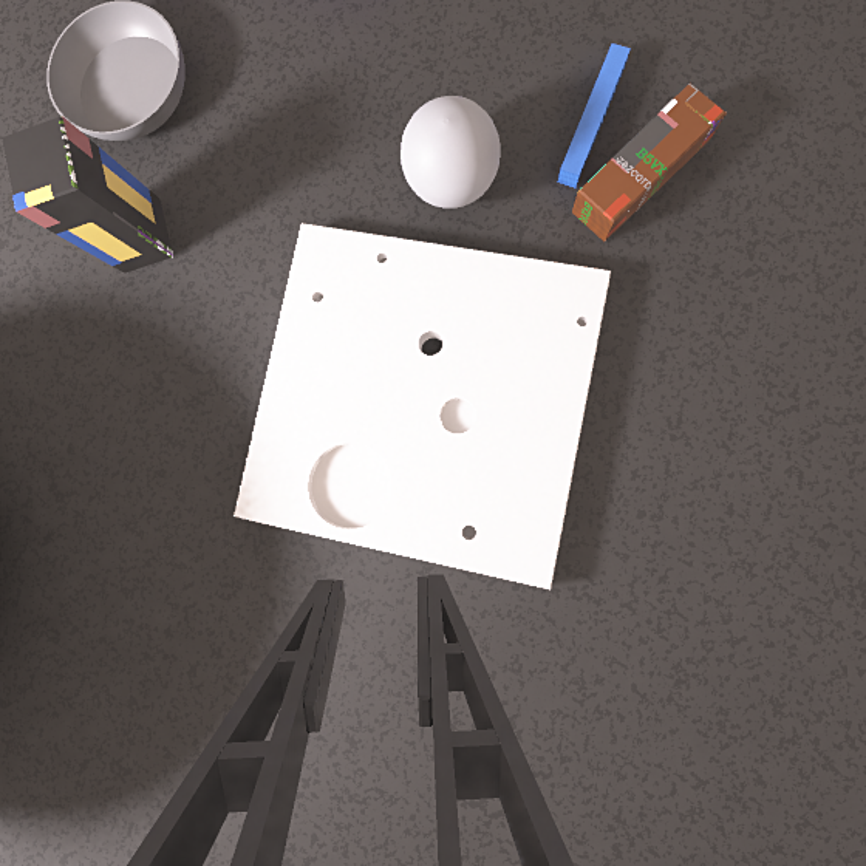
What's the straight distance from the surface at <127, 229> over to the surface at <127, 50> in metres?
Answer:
0.12
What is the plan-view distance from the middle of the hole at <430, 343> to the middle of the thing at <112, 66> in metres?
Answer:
0.21
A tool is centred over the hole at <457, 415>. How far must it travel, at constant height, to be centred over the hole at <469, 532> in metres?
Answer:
0.05
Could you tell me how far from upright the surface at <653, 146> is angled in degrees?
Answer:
90
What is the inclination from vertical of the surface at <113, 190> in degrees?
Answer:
0
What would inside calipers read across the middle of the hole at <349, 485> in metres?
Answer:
0.04
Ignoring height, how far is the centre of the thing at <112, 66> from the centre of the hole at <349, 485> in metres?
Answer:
0.23
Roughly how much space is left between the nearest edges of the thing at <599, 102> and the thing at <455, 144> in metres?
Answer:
0.03
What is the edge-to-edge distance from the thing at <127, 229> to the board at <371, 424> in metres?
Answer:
0.07
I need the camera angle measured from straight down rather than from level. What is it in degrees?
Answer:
8
